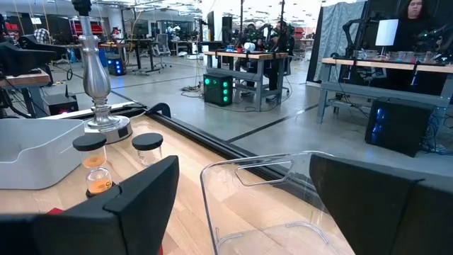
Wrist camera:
The lateral offset of the dark round cap at 146,142 from the gripper fingertips is 12.9 cm left.
In camera coordinates, the dark round cap at 146,142 has a depth of 34.7 cm.
